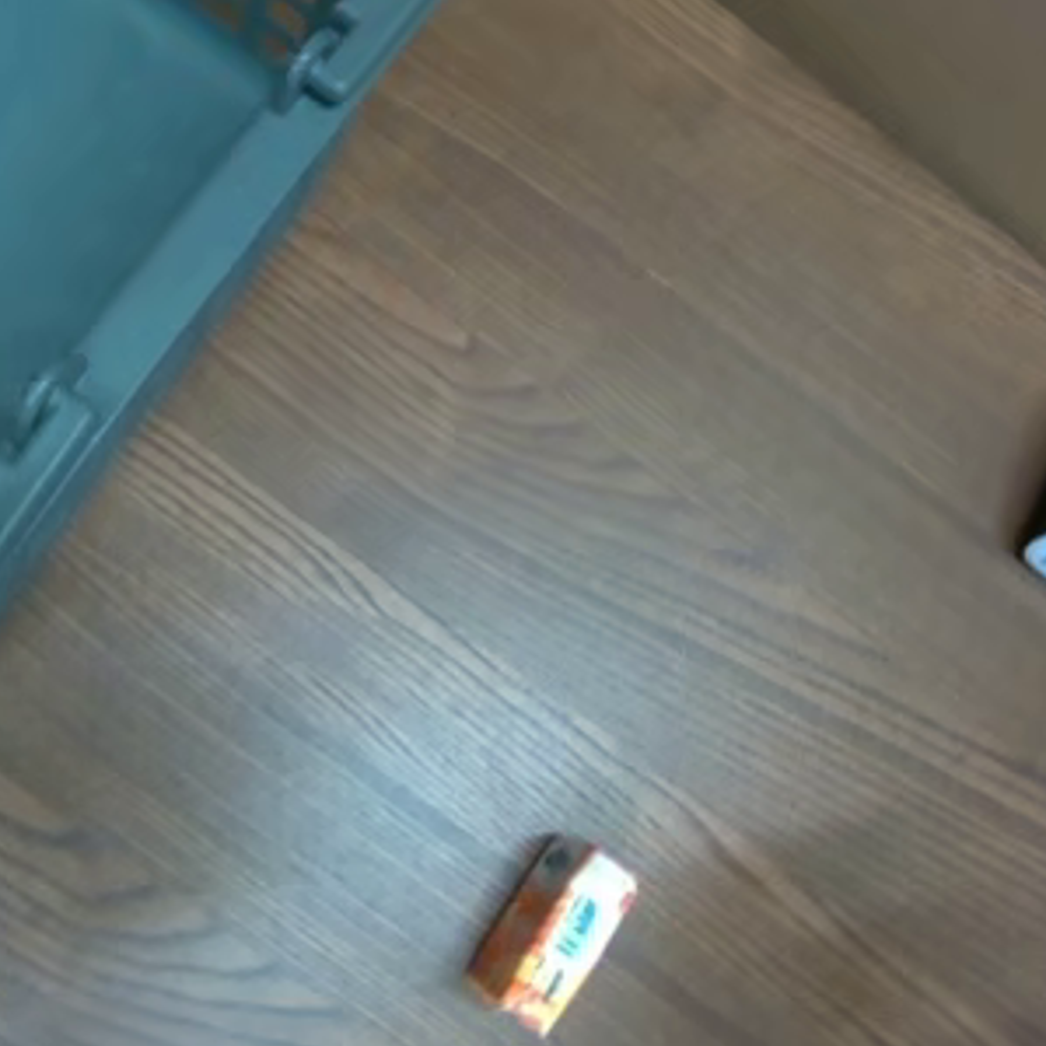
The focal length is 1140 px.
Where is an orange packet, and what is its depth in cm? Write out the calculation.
Position in the image: (561, 921)
Endpoints: (503, 1008), (604, 852)
Span in pixels = sqrt((604 - 503)**2 + (1008 - 852)**2) = 186 px
Real span ~ 7.4 cm
Depth = focal length * real span / span in pixels = 1140 * 7.4 / 186 = 45.4 cm
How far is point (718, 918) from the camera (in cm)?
52.9
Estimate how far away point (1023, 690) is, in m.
0.593
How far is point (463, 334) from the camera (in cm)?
55.7
